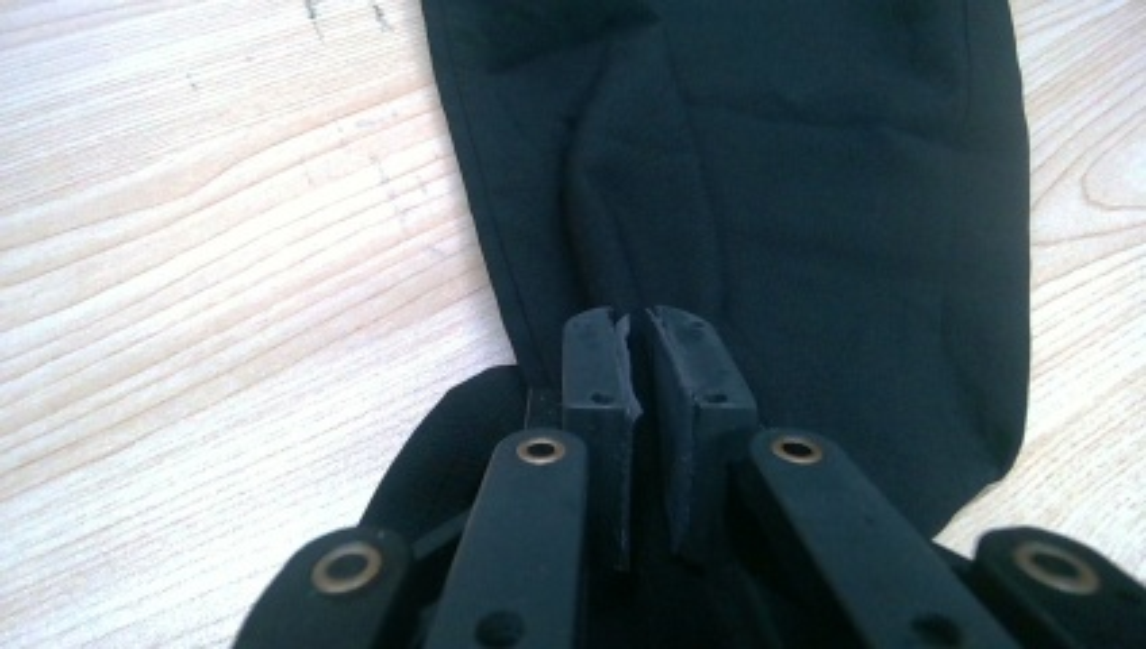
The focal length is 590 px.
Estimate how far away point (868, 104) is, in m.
0.175
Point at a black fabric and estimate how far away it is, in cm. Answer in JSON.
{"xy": [741, 158], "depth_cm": 16.7}
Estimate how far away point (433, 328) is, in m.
0.143
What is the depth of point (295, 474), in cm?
12.7
